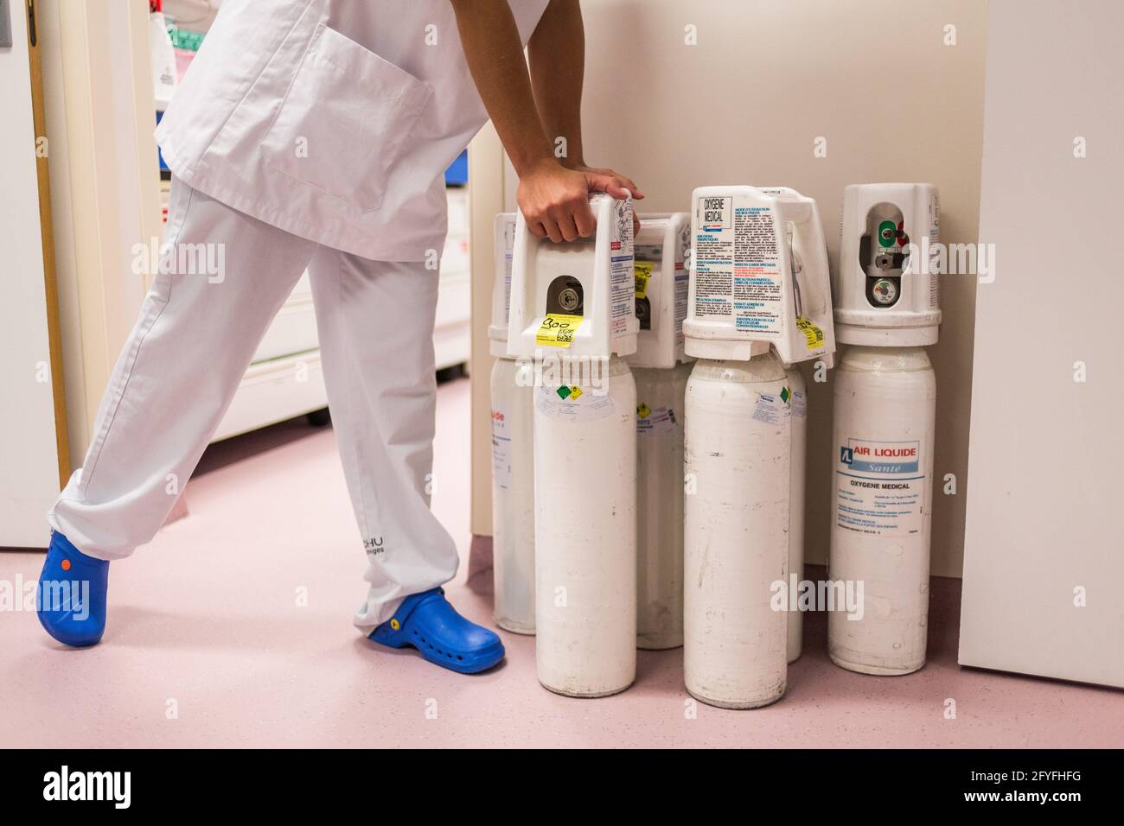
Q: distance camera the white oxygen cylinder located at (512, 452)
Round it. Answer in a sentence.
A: The depth is 8ft.
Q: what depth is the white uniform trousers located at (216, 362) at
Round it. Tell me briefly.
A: Roughly 8ft from the viewpoint.
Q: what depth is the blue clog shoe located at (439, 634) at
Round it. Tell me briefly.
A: Depth: 8ft.
